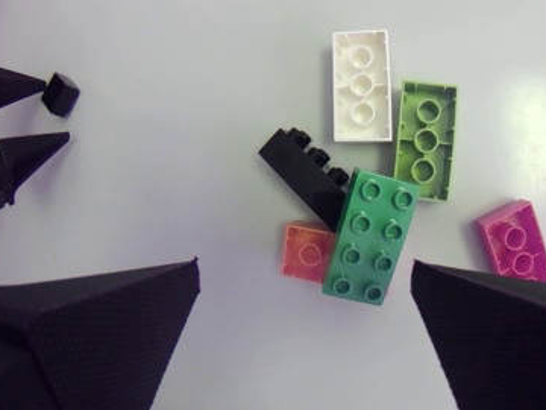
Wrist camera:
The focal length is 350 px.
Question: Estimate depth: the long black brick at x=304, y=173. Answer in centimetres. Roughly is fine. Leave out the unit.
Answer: 18

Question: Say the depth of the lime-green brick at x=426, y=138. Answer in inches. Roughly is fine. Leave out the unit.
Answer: 7

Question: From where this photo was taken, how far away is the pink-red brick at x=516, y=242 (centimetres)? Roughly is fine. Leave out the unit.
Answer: 15

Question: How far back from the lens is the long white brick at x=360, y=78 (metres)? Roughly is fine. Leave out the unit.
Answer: 0.17

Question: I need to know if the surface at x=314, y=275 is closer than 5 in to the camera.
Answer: no

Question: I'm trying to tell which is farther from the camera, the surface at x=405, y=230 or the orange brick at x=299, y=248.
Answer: orange brick at x=299, y=248

